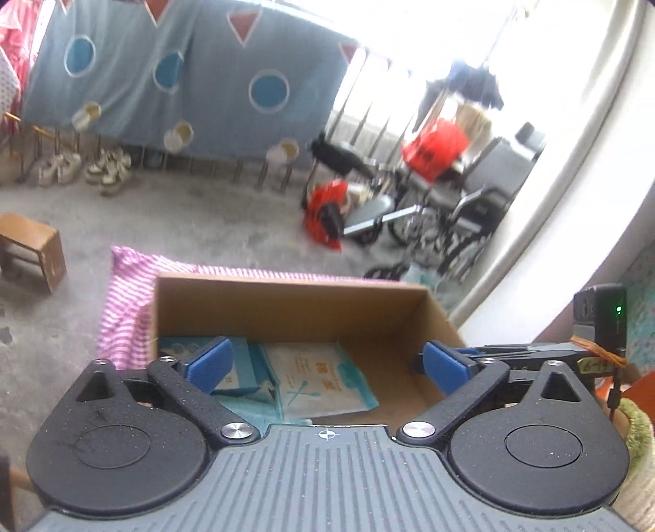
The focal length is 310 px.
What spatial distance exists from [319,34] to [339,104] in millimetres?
435

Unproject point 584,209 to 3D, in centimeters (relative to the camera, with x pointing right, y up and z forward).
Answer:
(85.1, 20.3, 74.1)

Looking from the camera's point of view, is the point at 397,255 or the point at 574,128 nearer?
the point at 574,128

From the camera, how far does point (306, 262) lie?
4.493ft

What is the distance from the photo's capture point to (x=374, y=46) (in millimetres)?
1300

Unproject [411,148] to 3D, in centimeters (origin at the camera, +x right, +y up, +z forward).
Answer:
(38.9, 57.2, 133.2)

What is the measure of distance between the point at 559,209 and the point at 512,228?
8.33 inches

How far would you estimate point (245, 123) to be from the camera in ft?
4.61

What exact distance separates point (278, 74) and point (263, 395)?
147.3 centimetres

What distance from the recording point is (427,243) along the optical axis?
1.39m

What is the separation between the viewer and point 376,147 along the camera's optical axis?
5.760 feet

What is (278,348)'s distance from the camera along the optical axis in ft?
1.22

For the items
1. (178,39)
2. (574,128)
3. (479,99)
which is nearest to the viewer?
(574,128)

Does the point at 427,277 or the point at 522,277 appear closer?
the point at 522,277

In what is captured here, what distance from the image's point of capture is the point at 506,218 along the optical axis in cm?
108.3

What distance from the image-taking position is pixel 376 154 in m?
1.78

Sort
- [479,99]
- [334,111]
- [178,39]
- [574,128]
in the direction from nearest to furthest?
[574,128] < [178,39] < [479,99] < [334,111]

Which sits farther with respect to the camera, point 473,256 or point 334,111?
point 334,111

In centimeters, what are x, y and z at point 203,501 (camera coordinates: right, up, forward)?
(-2.1, -3.9, 3.8)

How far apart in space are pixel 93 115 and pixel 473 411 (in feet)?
5.81

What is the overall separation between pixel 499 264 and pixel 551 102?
1111 millimetres

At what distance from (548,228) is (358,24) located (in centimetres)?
147.9

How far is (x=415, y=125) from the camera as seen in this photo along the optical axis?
1658 mm
